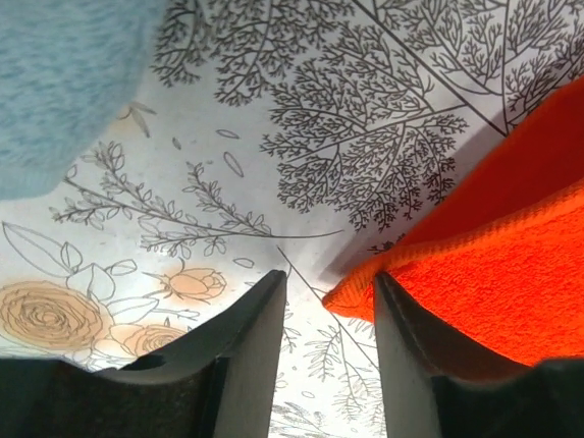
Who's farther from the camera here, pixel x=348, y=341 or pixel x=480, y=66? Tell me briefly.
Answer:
Comparing pixel x=348, y=341 with pixel x=480, y=66, the object at greater depth is pixel x=348, y=341.
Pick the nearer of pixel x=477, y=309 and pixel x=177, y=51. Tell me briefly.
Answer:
Out of pixel x=477, y=309 and pixel x=177, y=51, closest to the camera is pixel x=177, y=51.
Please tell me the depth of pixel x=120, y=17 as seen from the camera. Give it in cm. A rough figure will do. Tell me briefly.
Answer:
Pixel x=120, y=17 sits 7 cm from the camera.
